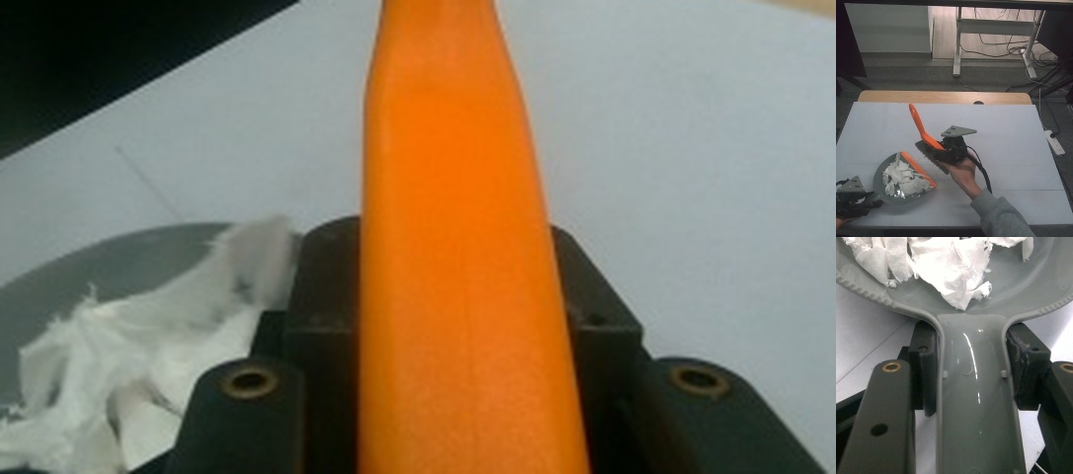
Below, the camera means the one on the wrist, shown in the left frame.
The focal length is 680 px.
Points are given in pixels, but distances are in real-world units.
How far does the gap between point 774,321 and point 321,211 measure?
0.18m

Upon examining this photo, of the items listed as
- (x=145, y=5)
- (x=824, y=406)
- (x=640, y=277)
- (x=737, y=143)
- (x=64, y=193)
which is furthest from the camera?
(x=145, y=5)

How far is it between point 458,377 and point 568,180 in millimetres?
229

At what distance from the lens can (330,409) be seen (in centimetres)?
7.9

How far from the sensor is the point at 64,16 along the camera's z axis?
0.45 m

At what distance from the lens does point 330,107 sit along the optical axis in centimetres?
35.3

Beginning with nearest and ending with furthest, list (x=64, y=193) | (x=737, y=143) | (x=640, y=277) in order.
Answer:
(x=640, y=277) < (x=737, y=143) < (x=64, y=193)

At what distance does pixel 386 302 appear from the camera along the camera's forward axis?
80mm

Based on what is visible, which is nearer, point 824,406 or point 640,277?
point 824,406

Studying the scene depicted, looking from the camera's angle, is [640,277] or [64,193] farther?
[64,193]

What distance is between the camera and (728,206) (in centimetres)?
27.2

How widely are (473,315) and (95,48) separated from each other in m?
0.48

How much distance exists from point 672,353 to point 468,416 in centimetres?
17.7

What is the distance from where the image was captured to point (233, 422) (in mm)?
65

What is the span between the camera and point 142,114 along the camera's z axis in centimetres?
37.6

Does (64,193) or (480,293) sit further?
(64,193)

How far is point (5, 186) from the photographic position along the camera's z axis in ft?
1.14

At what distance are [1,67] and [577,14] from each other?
37.5 centimetres

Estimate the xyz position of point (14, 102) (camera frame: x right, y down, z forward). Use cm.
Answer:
(-28.3, -9.5, 45.6)

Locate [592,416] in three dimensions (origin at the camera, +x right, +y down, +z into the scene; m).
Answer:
(0.021, 0.021, 0.083)

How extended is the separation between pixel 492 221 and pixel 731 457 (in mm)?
36

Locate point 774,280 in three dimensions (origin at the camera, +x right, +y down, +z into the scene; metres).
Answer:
(0.124, 0.015, 0.245)

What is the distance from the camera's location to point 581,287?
9.1 centimetres
